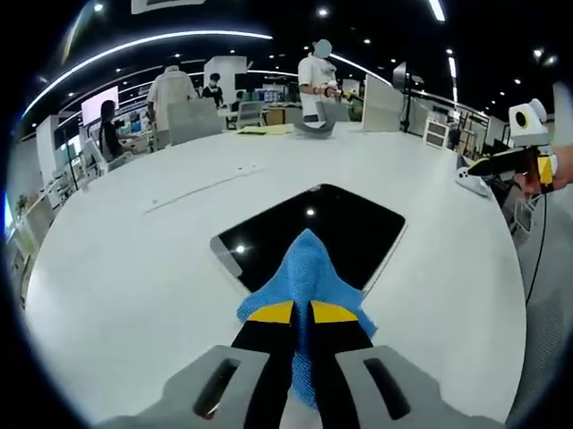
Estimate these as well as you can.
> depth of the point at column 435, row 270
17 centimetres
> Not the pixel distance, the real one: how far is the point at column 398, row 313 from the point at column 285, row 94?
677 centimetres
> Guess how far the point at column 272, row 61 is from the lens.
468 centimetres
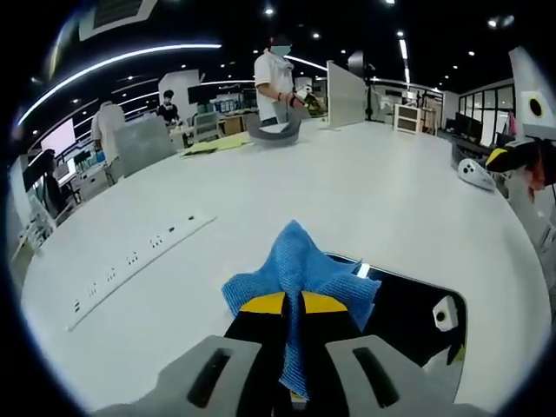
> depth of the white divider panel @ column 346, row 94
88 centimetres
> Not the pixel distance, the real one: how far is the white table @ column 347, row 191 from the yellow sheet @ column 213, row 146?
55 centimetres
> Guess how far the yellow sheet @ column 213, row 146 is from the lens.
61 centimetres
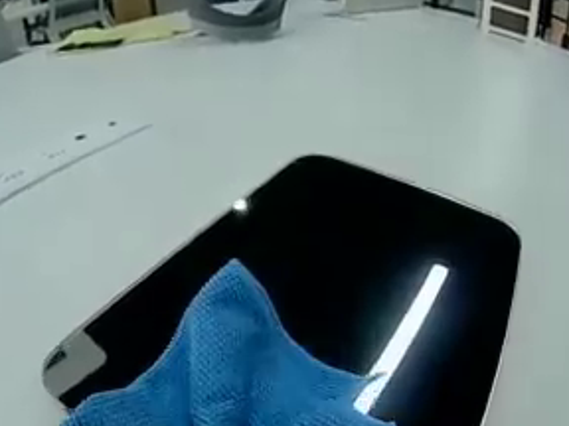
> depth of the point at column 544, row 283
20 centimetres
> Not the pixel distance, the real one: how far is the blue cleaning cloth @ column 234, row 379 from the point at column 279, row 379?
2 centimetres
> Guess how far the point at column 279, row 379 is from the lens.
13 centimetres
